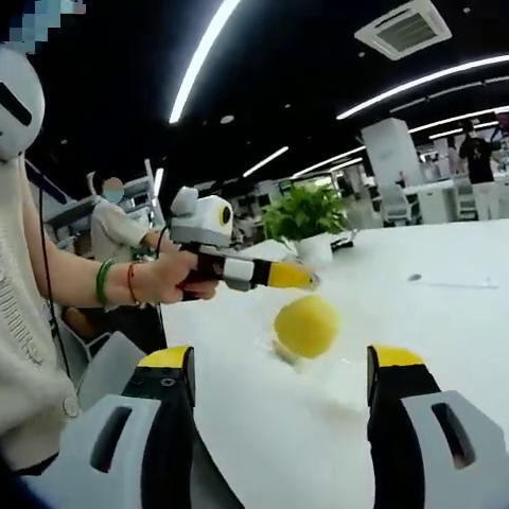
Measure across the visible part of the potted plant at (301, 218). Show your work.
True size ≈ 29.2 cm
Edges: (269, 205), (336, 232)
Apparent size = √((336 − 269)² + (232 − 205)²) = 72 px
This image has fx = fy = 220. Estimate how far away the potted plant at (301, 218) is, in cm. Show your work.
Distance from the camera = focal length × true size / apparent size = 220 × 29.2 / 72 = 89.2 cm
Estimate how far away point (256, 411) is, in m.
0.277
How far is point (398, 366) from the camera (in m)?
0.076
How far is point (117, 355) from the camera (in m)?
0.296
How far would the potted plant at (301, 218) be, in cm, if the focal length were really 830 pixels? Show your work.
Distance from the camera = focal length × true size / apparent size = 830 × 29.2 / 72 = 336.6 cm
